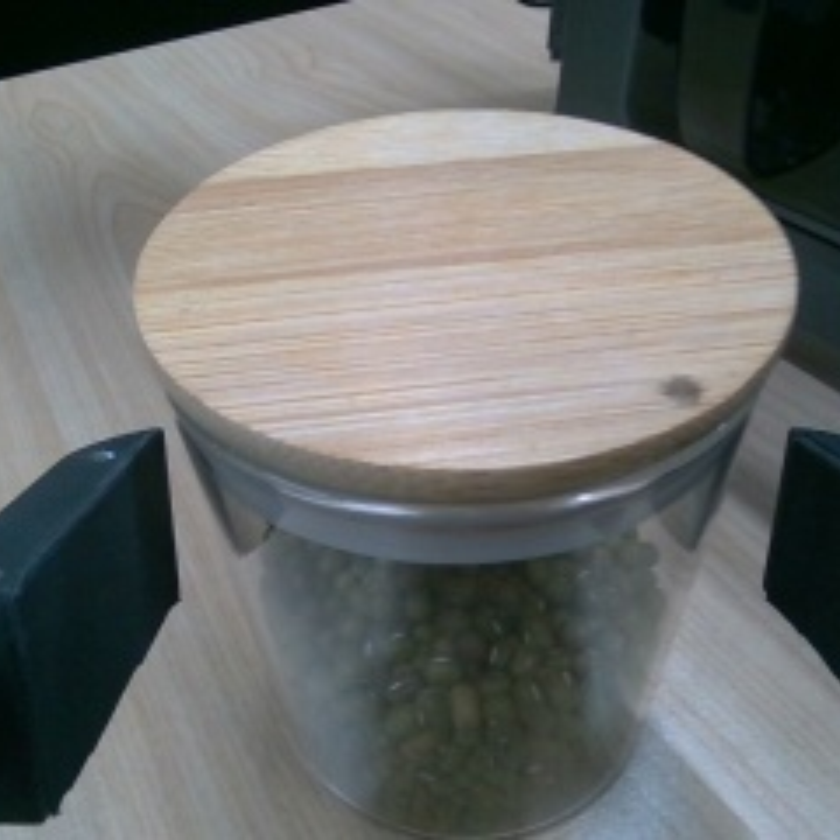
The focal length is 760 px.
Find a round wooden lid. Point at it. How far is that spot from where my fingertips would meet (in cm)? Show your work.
Where the fingertips would meet: at (468, 478), depth ≈ 11.2 cm
Round wooden lid: at (467, 295), depth ≈ 9.1 cm
Ahead = object depth - fingertip depth = 9.1 - 11.2 = -2.1 cm
Right of the fingertips ≈ -0.2 cm
Down from the fingertips ≈ -2.3 cm
Straight-line distance = √(ahead² + right² + down²) = √((-2.1)² + (-0.2)² + (-2.3)²) = 3.1 cm
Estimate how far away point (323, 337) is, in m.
0.086
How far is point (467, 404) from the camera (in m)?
0.077
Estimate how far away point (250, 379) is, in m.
0.082
